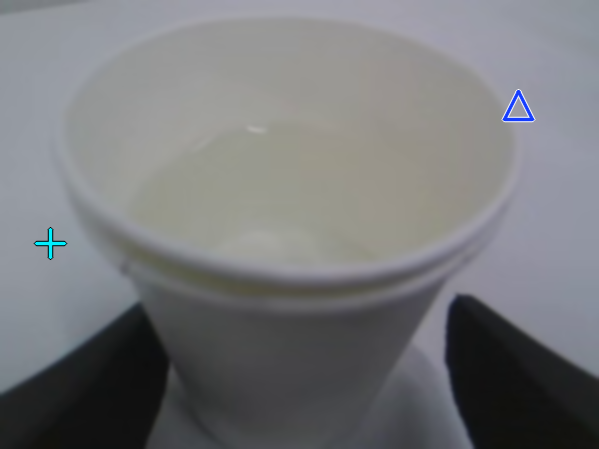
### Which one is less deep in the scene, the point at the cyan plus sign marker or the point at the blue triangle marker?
The point at the cyan plus sign marker is the nearer one.

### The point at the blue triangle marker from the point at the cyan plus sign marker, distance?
Around 22.6 centimeters, point to point.

